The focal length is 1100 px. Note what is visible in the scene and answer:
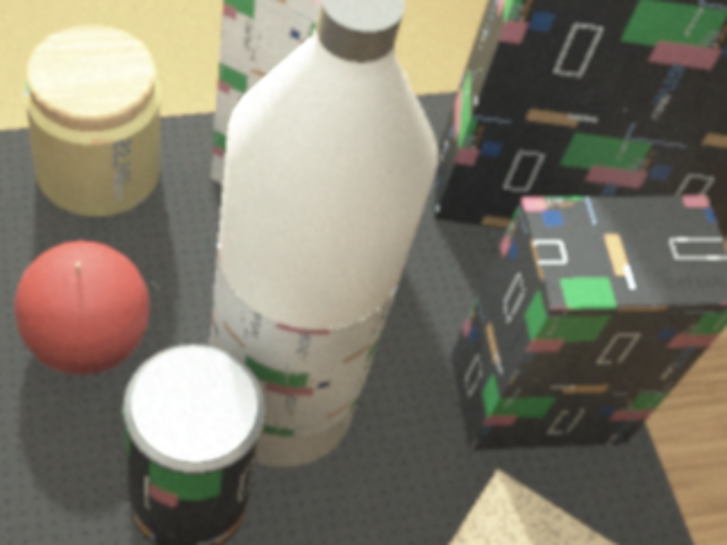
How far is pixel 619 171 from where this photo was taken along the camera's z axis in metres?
0.696

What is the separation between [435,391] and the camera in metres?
0.672

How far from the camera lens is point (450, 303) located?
71.0 centimetres

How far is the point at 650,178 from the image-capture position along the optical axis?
2.295ft

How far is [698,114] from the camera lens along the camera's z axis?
0.652 meters

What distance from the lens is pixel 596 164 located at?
27.22 inches

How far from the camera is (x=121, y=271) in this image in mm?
607
